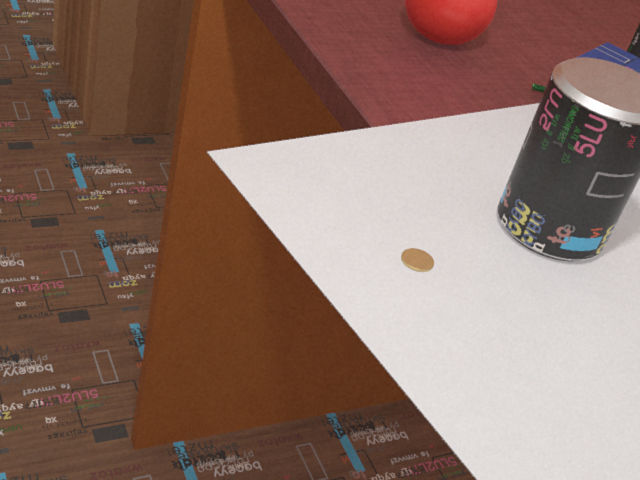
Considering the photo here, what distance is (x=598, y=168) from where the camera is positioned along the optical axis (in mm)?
551

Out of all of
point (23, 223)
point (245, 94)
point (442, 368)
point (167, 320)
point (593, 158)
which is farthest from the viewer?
point (23, 223)

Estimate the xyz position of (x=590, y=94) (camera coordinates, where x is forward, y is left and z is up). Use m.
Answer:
(0.540, -0.156, 0.084)

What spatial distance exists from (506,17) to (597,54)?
180mm

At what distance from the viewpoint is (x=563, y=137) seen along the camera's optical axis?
552 mm

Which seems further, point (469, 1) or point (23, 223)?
point (23, 223)

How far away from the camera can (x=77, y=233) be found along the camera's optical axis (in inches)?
68.42

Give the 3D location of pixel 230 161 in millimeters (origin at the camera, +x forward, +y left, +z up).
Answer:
(606, 58, 51)

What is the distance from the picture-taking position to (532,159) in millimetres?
576

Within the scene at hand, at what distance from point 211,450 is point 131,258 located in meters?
0.45

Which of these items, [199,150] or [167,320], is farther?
[167,320]

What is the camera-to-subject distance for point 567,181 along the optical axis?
0.56m

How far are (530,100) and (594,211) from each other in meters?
0.23

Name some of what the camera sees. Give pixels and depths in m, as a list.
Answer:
- can (576, 161): 0.553 m

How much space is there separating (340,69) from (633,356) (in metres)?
0.33

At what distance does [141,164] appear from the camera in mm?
1956

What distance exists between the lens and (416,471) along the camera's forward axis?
4.802ft

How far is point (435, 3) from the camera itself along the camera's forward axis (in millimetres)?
781
